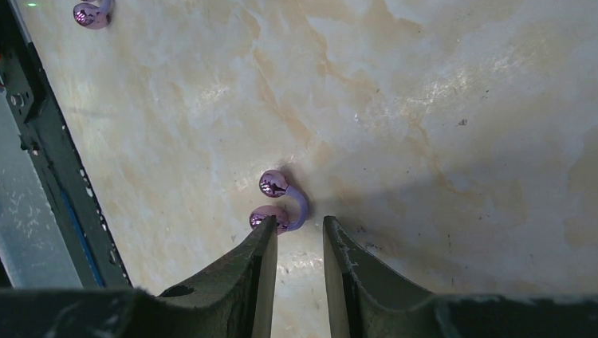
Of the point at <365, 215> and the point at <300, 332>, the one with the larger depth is the point at <300, 332>.
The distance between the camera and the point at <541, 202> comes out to 0.10 m.
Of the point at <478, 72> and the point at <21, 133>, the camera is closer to the point at <478, 72>.
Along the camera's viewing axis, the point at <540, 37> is 0.09 m out.
